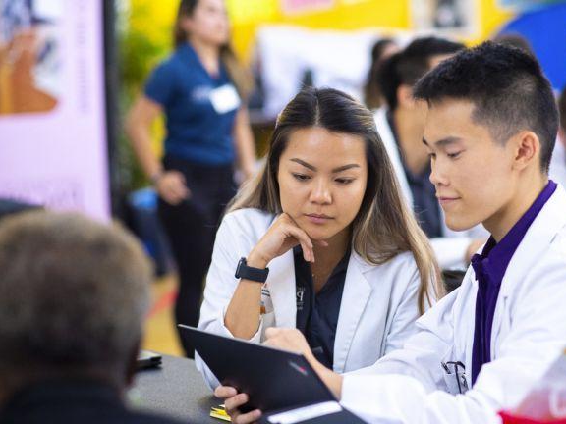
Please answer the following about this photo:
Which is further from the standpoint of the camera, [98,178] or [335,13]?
[335,13]

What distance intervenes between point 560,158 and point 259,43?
4515 millimetres

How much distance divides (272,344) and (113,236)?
24.6 inches

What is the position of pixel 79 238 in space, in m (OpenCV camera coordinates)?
(-0.23, 0.03, 1.05)

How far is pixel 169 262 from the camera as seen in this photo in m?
7.67

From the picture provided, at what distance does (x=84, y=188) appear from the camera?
213 inches

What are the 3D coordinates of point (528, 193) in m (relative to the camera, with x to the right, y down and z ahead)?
(0.45, -0.03, 1.74)

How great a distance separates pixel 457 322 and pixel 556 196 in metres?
0.33

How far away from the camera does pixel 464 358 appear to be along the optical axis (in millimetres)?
1823

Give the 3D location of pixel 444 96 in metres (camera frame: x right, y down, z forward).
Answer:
(0.31, -0.22, 1.78)

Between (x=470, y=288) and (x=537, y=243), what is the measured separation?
10.6 inches

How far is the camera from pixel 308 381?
1478 millimetres

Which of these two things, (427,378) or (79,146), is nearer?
(427,378)

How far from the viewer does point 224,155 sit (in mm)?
4481

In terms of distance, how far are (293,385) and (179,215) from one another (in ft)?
9.38

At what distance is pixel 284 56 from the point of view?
765 cm

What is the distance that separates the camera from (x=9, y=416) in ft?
3.30

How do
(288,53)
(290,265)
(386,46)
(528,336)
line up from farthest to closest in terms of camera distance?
(288,53) > (386,46) > (290,265) > (528,336)

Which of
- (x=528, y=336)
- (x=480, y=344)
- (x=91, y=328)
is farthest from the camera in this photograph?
(x=480, y=344)

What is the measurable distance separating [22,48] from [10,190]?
769 mm

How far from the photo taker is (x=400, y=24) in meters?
7.48

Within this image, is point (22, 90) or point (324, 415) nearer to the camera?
point (324, 415)

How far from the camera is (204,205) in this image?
171 inches
